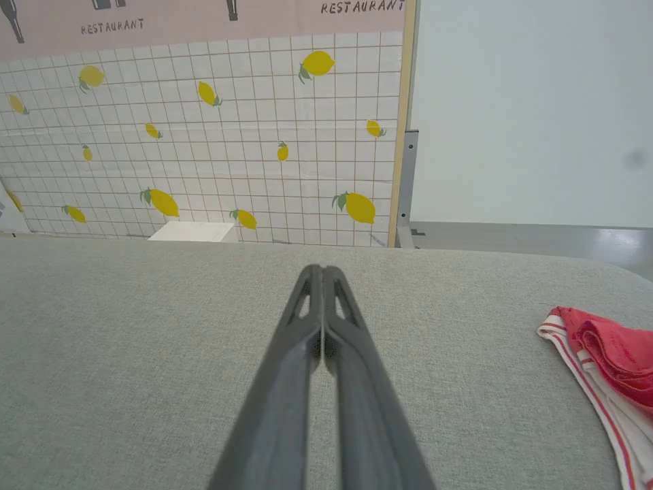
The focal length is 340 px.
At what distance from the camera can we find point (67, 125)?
912mm

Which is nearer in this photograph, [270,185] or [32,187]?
[270,185]

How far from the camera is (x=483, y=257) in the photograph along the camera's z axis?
16.87 inches

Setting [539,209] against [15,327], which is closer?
[15,327]

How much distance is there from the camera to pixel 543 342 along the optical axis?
0.956 ft

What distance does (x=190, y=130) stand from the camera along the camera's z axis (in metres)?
0.880

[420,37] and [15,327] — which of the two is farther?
[420,37]

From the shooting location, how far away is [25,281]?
38.2cm

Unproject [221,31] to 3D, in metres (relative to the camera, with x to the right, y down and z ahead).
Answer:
(-0.241, -0.492, 0.753)

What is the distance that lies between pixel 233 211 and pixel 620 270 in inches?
34.15

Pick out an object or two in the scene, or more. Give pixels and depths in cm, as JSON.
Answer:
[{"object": "garment", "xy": [650, 380], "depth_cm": 21.8}]

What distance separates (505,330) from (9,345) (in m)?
0.452

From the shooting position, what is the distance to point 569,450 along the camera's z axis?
21.1cm

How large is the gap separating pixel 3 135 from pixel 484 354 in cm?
137.9

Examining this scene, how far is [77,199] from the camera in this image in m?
1.048

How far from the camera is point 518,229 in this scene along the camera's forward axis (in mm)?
1100

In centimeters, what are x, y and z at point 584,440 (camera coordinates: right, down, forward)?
(16.6, 12.6, 21.7)

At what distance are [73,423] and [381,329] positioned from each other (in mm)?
247
